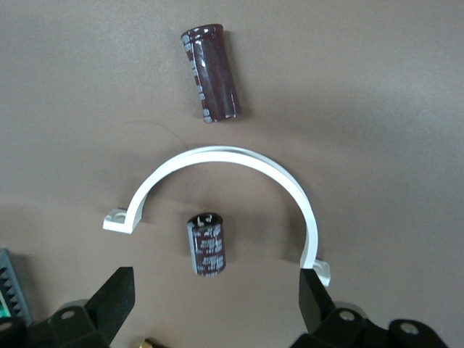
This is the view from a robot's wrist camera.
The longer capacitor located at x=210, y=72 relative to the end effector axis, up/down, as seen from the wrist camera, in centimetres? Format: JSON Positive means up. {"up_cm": 13.0}
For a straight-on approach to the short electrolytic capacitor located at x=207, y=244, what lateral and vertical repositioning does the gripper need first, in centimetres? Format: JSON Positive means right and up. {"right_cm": -1.1, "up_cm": 0.2}
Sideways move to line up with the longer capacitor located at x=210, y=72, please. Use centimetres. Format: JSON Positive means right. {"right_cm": -0.6}
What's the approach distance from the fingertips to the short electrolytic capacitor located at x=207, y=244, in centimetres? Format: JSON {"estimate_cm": 6.5}
